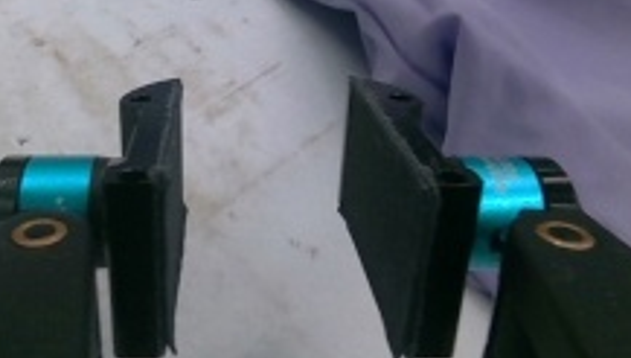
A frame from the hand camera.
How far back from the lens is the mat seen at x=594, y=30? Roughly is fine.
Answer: 9 inches
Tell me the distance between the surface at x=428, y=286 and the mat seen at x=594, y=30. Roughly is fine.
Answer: 7 inches
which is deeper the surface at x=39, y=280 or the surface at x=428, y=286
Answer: the surface at x=428, y=286
